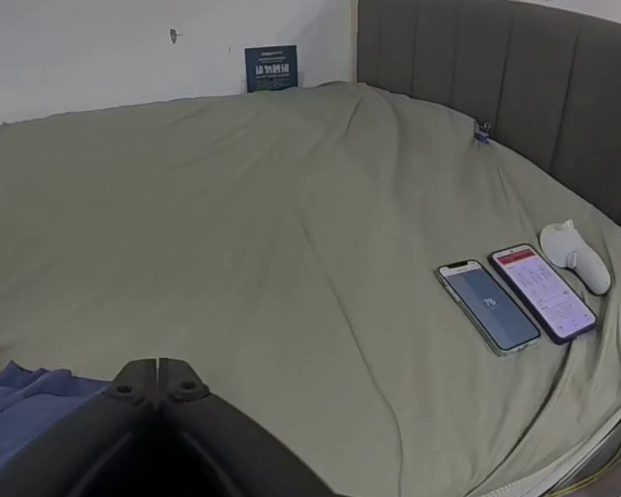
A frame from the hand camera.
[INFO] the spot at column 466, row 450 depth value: 336 millimetres
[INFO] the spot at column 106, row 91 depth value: 1075 millimetres
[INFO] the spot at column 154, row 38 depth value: 1058 millimetres
